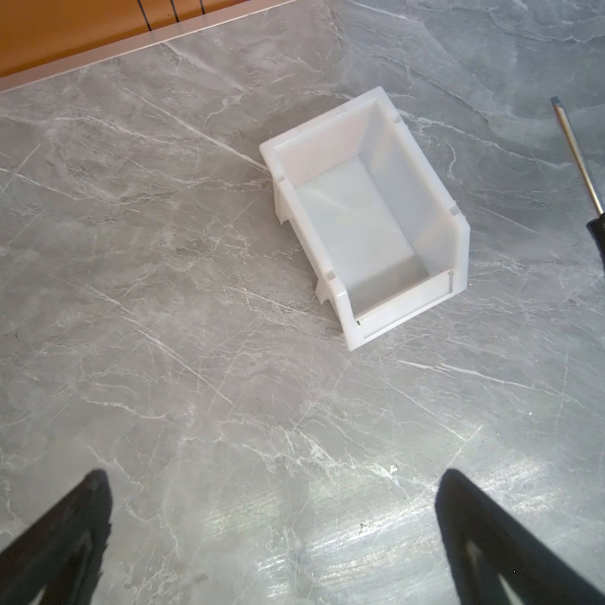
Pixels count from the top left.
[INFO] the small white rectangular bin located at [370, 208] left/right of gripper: Right.
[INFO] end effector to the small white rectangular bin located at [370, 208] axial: 29.7 cm.
